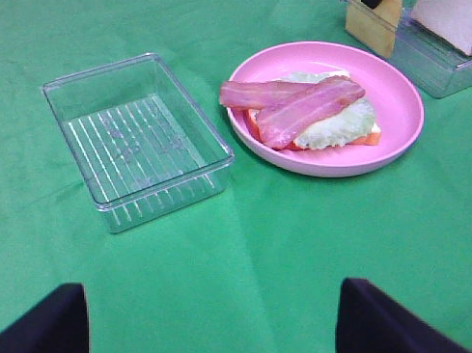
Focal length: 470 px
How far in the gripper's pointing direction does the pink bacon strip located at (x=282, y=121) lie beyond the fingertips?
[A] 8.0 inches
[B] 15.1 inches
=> B
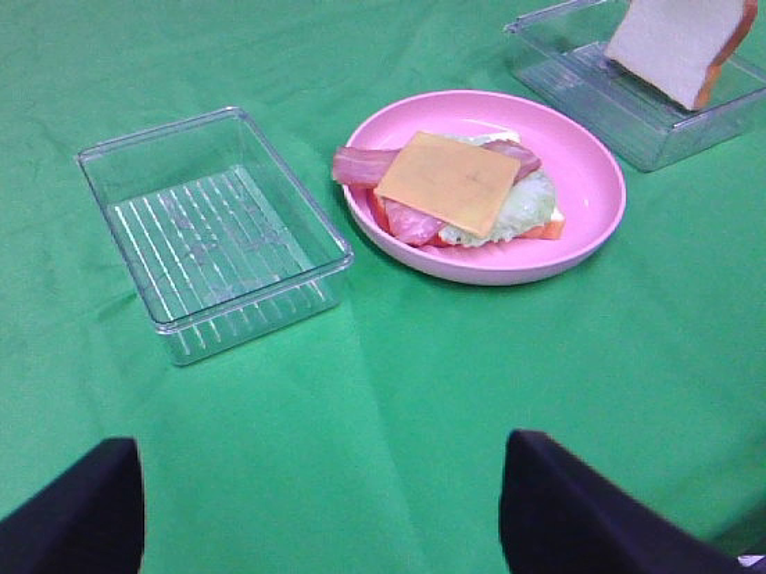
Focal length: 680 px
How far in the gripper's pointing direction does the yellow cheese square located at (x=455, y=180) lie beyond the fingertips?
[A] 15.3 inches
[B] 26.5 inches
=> A
